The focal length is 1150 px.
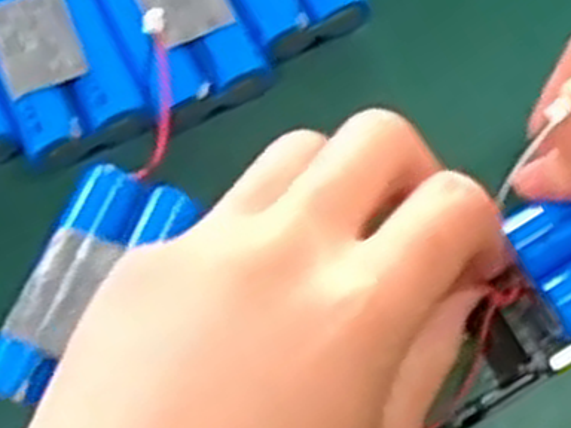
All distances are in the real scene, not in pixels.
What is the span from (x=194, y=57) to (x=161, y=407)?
13.5 cm

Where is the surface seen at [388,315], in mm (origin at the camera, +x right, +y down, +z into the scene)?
(21, 21, 236)

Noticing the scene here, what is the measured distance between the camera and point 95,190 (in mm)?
317

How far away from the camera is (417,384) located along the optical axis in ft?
0.885

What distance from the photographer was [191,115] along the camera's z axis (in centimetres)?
33.5

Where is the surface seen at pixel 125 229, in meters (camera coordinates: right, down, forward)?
(-0.042, 0.004, 0.313)

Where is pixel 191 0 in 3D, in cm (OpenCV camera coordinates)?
(-2.8, -6.3, 33.9)

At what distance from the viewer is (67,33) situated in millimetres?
336

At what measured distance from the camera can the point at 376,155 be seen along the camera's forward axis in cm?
26.3

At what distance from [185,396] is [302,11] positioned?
5.95 inches

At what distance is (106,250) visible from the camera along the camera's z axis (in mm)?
311

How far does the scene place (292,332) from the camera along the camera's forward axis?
0.745 feet

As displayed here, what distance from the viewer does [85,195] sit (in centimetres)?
31.7

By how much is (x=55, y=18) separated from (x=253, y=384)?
0.515ft

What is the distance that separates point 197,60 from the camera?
332 millimetres

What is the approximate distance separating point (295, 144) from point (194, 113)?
0.069 meters

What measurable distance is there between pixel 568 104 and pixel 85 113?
13.6cm
